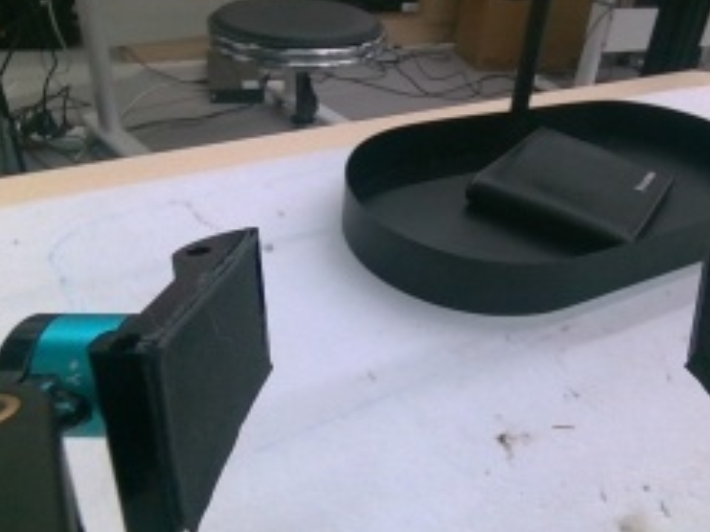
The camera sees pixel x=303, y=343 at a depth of 26.6 cm.
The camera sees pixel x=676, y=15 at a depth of 127.0 cm.
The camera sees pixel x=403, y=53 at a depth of 270.5 cm.
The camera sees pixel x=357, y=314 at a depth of 28.2 cm.
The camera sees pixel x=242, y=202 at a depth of 36.0 cm.
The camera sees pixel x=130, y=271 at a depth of 30.3 cm.
